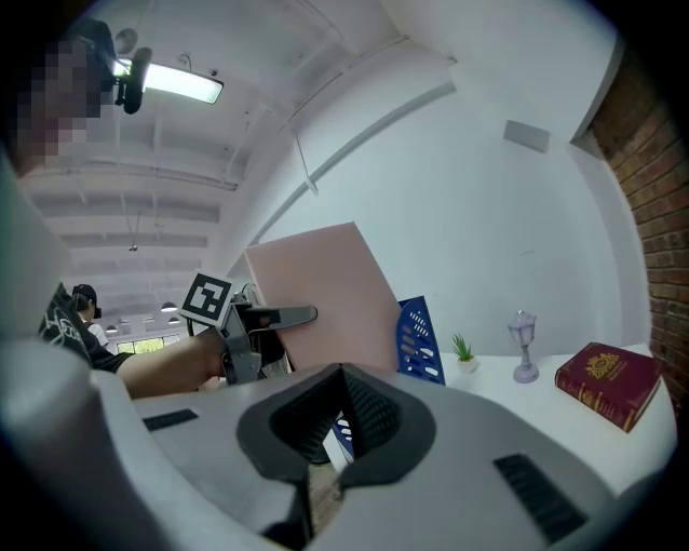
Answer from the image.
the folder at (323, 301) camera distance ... 26.9 centimeters
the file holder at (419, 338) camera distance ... 30.0 centimeters
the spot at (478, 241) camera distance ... 61.0 centimeters
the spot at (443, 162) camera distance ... 66.9 centimeters
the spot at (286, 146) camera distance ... 138.5 centimeters
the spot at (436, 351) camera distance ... 30.4 centimeters
